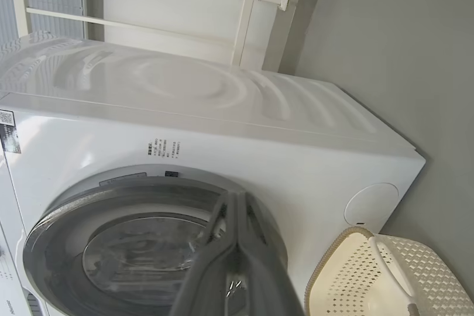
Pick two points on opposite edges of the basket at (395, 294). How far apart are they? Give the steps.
Actual size ≈ 28.5 cm
Edges: (305, 296), (465, 294)
Size in pixels = √((465 − 305)² + (296 − 294)²) = 160 px
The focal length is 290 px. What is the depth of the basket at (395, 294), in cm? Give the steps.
Distance = focal length × actual size ÷ size in pixels = 290 × 28.5 ÷ 160 = 51.7 cm
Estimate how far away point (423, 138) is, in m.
0.508
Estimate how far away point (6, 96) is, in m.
0.378
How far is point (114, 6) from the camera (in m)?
1.020
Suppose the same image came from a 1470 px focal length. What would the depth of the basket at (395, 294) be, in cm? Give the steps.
Distance = focal length × actual size ÷ size in pixels = 1470 × 28.5 ÷ 160 = 261.8 cm
